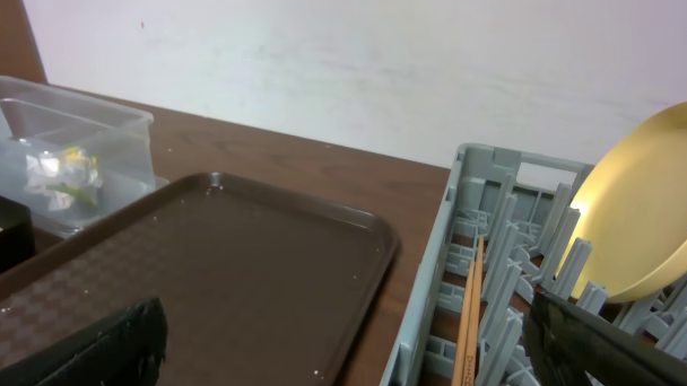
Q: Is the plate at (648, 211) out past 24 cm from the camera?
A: Yep
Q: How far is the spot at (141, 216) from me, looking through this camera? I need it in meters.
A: Approximately 0.420 m
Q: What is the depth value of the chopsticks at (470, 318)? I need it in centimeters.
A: Approximately 30.6 cm
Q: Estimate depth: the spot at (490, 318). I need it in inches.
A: Approximately 11.0 in
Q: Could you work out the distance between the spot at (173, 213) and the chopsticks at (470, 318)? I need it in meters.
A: Approximately 0.341 m
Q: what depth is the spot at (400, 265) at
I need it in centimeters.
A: Approximately 38.1 cm
